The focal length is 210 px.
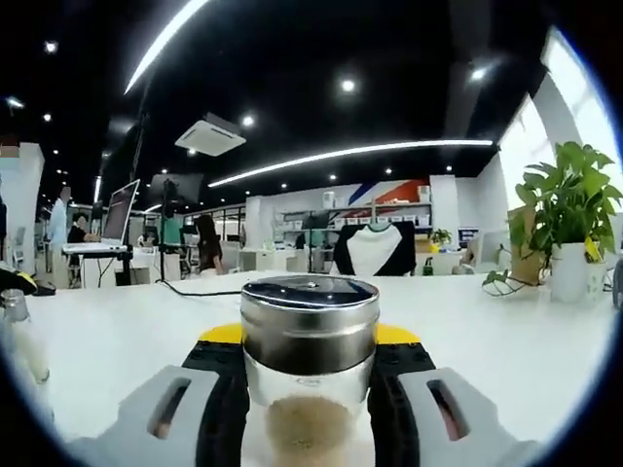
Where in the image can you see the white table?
(507, 350)

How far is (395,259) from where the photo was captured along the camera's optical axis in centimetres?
86.2

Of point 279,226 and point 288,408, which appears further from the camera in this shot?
point 279,226

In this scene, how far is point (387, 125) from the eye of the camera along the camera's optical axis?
10.048 ft

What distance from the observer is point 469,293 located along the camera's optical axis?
0.42 m

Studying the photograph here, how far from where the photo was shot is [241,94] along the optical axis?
7.613ft

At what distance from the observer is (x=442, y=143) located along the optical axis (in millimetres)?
2716

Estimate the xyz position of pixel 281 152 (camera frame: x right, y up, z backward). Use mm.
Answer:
(-581, 1729, -4133)

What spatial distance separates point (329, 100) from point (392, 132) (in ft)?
4.75

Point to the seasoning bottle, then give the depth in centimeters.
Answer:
(310, 379), 6.1 centimeters

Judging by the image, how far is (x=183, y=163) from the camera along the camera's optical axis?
4.04 metres

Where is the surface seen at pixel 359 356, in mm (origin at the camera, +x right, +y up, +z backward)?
(19, -47, -66)

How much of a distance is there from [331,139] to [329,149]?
398 millimetres

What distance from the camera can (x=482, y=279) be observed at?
21.58 inches

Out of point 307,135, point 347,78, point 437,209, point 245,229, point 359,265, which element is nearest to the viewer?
point 359,265

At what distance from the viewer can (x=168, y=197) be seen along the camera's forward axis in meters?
1.62

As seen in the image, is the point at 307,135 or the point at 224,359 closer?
the point at 224,359

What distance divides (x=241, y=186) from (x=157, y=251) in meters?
4.20

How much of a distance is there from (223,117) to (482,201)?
543.7 centimetres
